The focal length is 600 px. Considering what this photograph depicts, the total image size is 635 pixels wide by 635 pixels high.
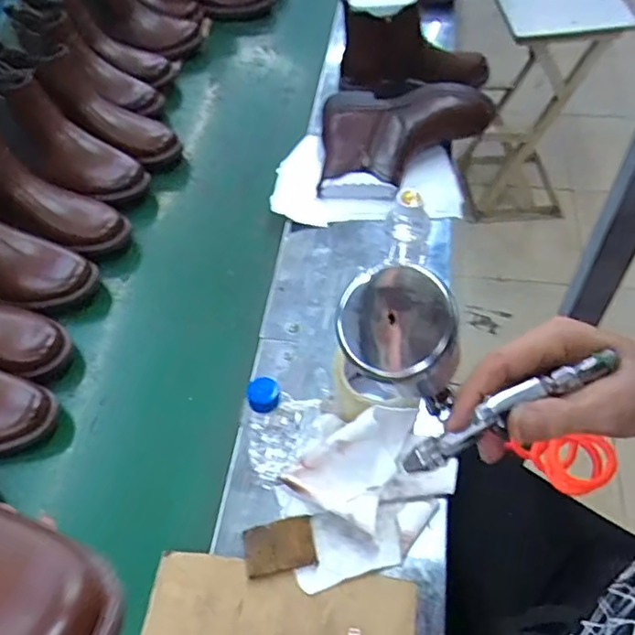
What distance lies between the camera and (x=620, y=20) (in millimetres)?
1518

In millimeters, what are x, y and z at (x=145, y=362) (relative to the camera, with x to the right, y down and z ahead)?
(-222, 59, 775)

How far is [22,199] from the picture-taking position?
0.836 metres

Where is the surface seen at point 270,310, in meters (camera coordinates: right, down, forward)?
(-0.061, -0.009, 0.771)

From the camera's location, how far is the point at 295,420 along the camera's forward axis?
0.622m

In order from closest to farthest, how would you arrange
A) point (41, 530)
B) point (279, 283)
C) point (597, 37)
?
1. point (41, 530)
2. point (279, 283)
3. point (597, 37)

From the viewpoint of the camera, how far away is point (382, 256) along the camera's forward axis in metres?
0.785

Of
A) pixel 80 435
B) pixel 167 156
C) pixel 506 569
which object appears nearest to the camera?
pixel 506 569

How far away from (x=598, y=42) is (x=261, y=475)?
1.562 m

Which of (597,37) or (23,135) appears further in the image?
(597,37)

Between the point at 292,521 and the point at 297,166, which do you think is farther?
the point at 297,166

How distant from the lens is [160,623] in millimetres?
555

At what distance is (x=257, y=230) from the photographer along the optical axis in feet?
2.921

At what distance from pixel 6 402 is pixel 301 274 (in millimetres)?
397

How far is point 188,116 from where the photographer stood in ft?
3.744

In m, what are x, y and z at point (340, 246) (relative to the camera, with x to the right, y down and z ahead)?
(0.033, -0.100, 0.841)

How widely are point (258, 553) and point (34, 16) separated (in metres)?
0.993

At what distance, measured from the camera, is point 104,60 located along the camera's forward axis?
3.579 ft

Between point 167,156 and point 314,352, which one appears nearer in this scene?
point 314,352

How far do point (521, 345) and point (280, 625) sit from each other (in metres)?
0.377

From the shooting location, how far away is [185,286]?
866mm

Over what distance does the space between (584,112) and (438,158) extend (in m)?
1.269

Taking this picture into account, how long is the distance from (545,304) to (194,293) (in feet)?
3.656
